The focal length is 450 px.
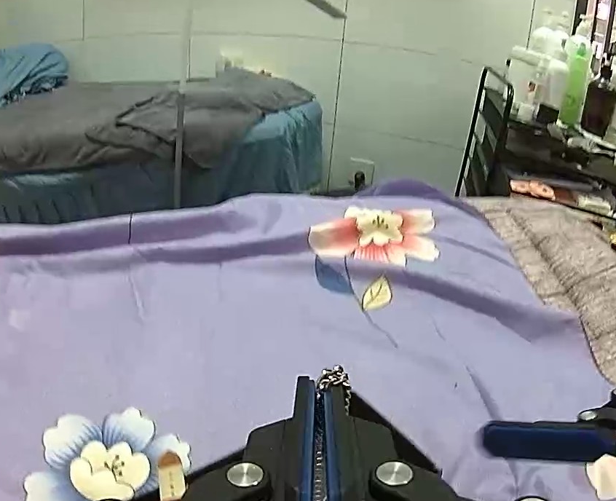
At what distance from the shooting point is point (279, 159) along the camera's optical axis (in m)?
1.039

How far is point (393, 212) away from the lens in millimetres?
570

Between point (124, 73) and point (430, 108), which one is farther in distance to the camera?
point (124, 73)

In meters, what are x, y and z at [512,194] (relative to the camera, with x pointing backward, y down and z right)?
(-0.772, -0.110, 0.383)

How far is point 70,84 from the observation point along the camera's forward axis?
1.658 meters

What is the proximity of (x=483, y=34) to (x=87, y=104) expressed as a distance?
1.265m

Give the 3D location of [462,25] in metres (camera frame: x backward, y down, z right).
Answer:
(-1.210, -0.711, 0.475)

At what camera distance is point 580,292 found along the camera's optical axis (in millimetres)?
472

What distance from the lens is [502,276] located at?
484mm

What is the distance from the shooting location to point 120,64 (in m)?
1.633

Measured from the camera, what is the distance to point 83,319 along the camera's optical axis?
428mm

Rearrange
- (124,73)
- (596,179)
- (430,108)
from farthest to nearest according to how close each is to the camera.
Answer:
1. (124,73)
2. (430,108)
3. (596,179)

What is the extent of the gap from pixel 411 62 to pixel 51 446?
1389mm

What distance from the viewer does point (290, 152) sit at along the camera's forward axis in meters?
1.057

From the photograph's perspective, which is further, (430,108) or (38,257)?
(430,108)

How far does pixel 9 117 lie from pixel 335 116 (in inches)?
45.02

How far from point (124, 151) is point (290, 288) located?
646 millimetres

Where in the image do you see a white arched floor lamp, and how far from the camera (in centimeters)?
(322,3), 105.7 centimeters
